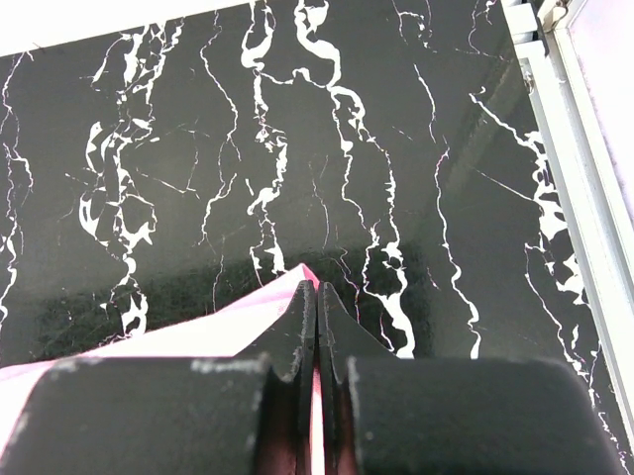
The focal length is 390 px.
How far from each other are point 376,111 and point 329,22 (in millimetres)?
73

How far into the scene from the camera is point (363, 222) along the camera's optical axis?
22.2 cm

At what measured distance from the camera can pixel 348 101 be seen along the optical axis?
239 millimetres

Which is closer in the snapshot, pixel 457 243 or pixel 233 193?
pixel 457 243

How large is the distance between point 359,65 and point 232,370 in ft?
0.803

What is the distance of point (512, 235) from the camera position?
210mm

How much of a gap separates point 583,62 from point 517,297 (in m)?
0.194

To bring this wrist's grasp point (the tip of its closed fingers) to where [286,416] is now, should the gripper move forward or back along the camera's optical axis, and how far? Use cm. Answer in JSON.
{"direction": "back", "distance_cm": 10.0}

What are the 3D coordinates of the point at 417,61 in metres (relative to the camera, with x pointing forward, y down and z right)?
(0.239, -0.112, 0.060)

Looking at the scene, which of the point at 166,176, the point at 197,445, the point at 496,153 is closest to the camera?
the point at 197,445

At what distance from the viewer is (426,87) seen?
235 millimetres

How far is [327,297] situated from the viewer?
0.126m

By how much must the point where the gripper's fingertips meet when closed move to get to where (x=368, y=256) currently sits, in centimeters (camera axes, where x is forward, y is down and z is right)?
(6.8, -1.1, 2.8)

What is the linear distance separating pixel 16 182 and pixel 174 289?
0.140 metres

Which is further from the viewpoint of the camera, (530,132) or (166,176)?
(166,176)

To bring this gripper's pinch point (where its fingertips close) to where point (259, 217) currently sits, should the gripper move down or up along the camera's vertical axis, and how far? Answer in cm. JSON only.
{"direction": "up", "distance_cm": 3.4}

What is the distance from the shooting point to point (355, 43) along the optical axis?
0.248 metres

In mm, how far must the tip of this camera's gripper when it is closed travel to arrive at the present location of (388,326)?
75

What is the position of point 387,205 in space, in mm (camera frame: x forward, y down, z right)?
(222, -21, 38)

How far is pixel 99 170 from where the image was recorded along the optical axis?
0.823 ft

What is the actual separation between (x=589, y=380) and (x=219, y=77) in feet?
0.904

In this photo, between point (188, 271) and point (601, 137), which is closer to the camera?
point (188, 271)

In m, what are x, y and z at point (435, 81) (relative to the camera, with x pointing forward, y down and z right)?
(0.235, -0.098, 0.070)

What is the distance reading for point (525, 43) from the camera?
25.4cm

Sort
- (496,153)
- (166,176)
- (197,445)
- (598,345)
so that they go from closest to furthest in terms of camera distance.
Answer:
1. (197,445)
2. (598,345)
3. (496,153)
4. (166,176)

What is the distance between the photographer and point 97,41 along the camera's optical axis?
0.274 m

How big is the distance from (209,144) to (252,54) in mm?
68
